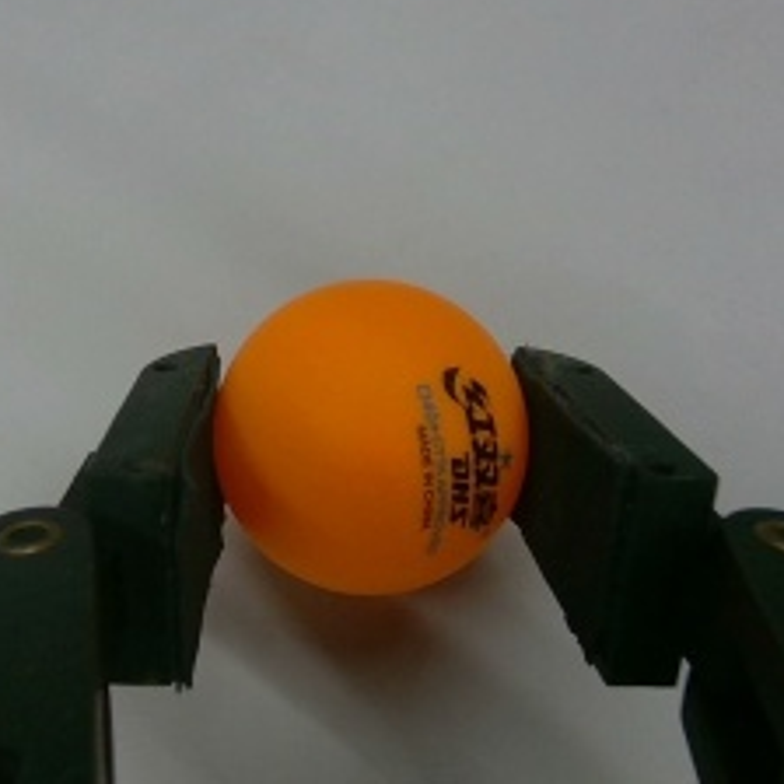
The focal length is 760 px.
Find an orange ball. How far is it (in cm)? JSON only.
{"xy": [369, 425], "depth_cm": 7.0}
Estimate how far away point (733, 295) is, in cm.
13.8
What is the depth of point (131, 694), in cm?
10.4
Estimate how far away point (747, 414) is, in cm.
12.8
